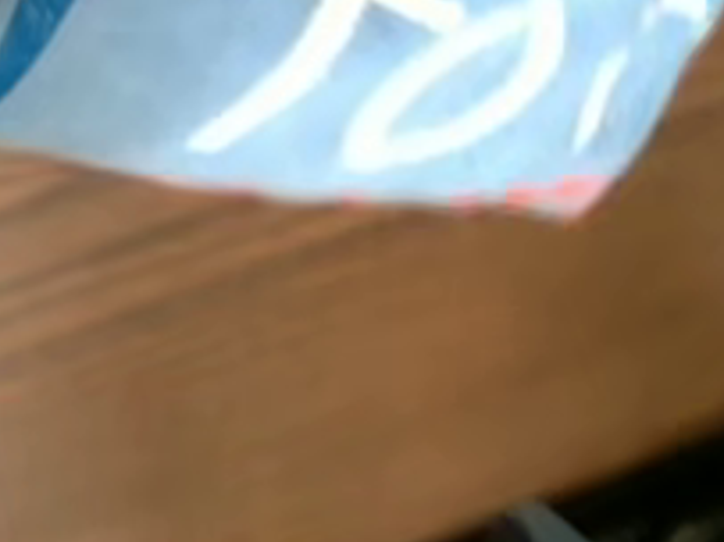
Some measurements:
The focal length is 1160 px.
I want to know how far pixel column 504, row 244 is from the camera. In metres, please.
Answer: around 0.288 m
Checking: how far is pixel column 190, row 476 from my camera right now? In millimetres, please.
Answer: around 290 mm
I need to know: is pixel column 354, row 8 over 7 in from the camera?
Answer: no
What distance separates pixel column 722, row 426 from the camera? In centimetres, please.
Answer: around 48.0 cm
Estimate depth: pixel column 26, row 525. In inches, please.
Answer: around 10.5 in
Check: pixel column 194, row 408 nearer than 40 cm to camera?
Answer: yes
